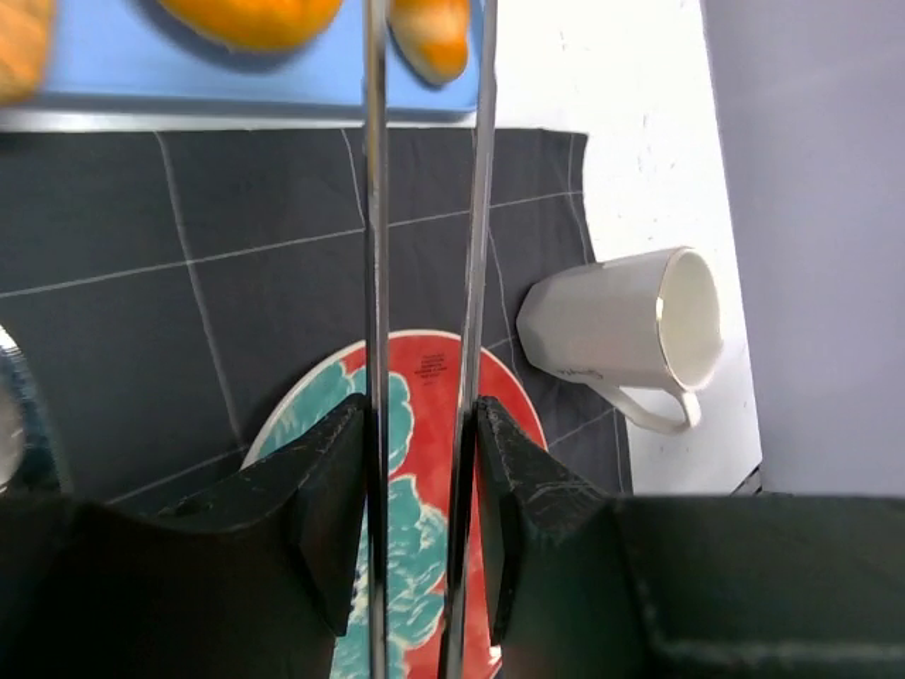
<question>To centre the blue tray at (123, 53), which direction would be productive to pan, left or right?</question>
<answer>Left</answer>
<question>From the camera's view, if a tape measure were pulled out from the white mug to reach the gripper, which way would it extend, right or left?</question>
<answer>Left</answer>
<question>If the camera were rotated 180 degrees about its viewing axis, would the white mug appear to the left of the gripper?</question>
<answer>Yes</answer>
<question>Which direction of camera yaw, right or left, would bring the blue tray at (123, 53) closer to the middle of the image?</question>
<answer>Left</answer>
